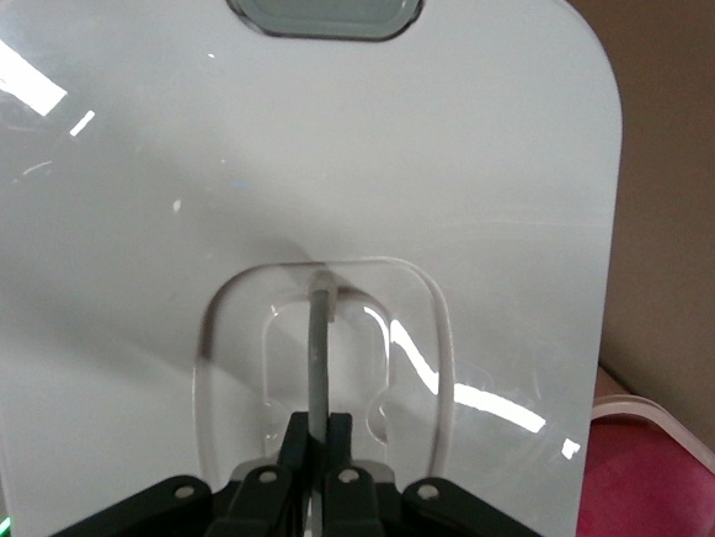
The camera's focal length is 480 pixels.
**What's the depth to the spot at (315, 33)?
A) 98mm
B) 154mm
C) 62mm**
B

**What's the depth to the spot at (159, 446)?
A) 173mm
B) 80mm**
A

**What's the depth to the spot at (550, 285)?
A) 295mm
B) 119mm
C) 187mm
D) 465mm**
C

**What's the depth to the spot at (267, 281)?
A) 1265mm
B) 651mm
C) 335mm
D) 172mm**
D

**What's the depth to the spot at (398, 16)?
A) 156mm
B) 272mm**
A

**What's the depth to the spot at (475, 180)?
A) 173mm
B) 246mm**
A

